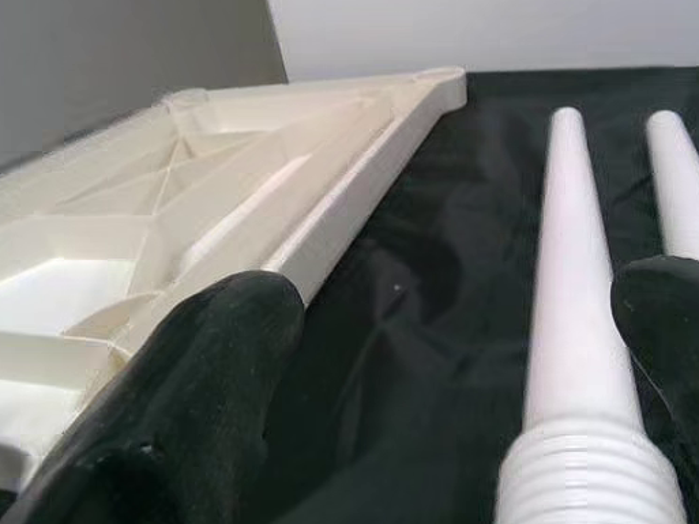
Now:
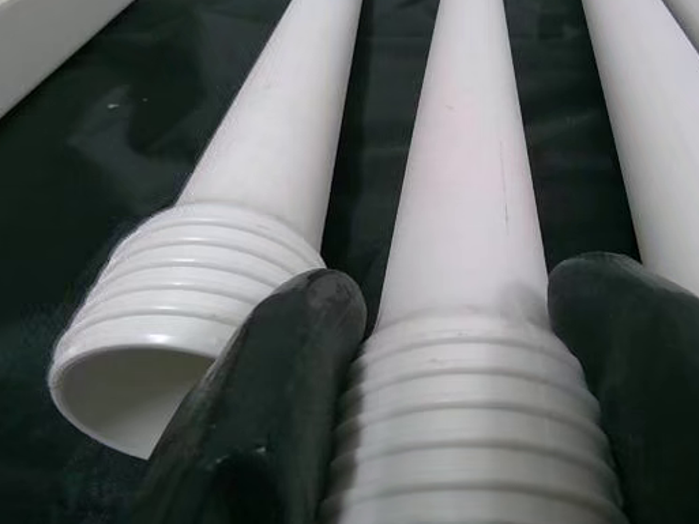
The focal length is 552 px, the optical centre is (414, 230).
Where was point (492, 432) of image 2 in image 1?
out of view
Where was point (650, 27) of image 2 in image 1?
out of view
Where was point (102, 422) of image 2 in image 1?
out of view
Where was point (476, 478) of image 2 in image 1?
out of view
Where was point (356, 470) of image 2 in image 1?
out of view
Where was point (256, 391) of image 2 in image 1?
on the gripper
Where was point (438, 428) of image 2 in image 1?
out of view
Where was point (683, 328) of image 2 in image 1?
on the gripper
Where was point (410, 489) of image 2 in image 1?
out of view
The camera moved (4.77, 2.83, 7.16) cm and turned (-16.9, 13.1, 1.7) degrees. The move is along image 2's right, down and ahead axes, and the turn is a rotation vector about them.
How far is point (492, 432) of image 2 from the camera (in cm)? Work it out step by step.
Match in image 1: out of view, so can't triangulate
Depth ≈ 7.2 cm
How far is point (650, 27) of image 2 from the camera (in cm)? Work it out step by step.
Match in image 1: out of view, so can't triangulate
Depth ≈ 17.7 cm
